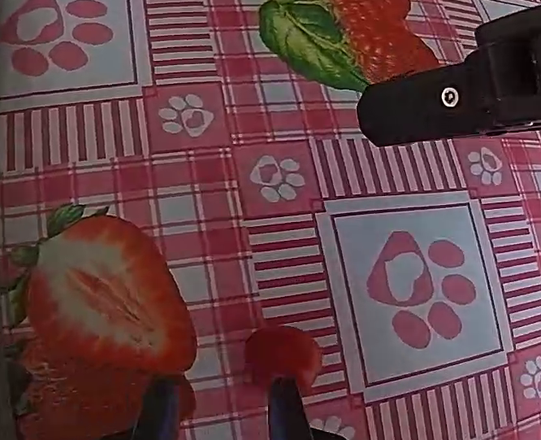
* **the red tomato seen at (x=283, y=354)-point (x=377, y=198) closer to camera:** red tomato seen at (x=283, y=354)
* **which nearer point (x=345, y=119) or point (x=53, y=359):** point (x=53, y=359)
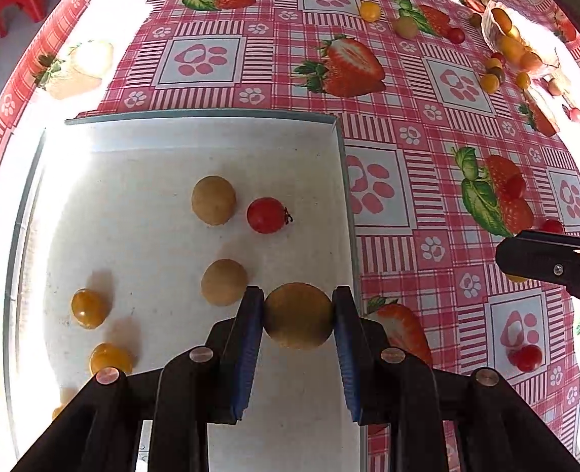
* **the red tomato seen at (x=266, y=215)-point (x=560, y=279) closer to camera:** point (x=560, y=279)
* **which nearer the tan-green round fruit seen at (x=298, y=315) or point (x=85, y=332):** tan-green round fruit seen at (x=298, y=315)
